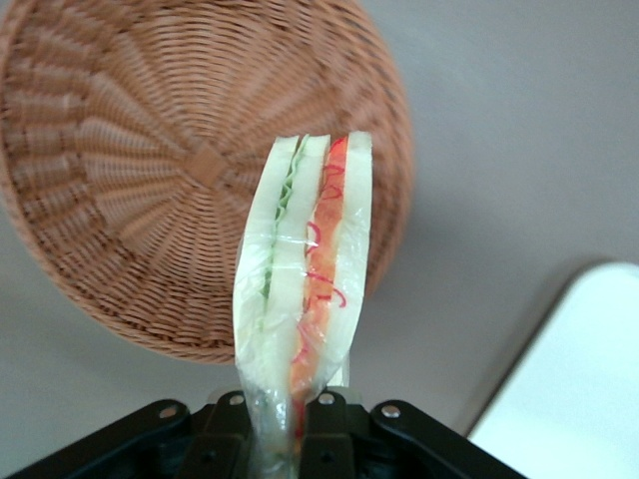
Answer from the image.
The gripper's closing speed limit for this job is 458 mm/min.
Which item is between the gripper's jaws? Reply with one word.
Sandwich

Find the distance between the tray @ (570, 379) and the sandwich @ (305, 274). [cm]
31 centimeters

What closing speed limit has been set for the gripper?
458 mm/min

Is the sandwich @ (305, 274) or the tray @ (570, 379) the nearer one?
the sandwich

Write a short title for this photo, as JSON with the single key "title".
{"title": "Wrapped Sandwich Held Above a Woven Basket"}

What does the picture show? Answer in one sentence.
A black gripper holds a sandwich in clear wrapping over a round woven basket on a grey surface, with a white object with a rounded corner at the right edge.

